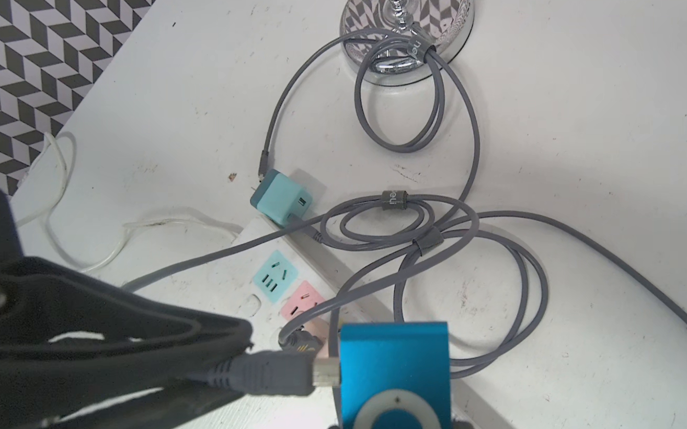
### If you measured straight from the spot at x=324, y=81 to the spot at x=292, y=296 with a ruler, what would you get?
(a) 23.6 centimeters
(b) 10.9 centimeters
a

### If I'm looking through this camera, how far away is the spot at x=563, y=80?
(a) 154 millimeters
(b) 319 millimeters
b

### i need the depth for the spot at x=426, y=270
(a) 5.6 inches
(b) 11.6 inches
b

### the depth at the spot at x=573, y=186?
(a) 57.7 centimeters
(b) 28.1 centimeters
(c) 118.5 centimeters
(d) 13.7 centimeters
b

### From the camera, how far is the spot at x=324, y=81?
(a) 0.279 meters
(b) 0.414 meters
b

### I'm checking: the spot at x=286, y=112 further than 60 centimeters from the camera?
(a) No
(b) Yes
a

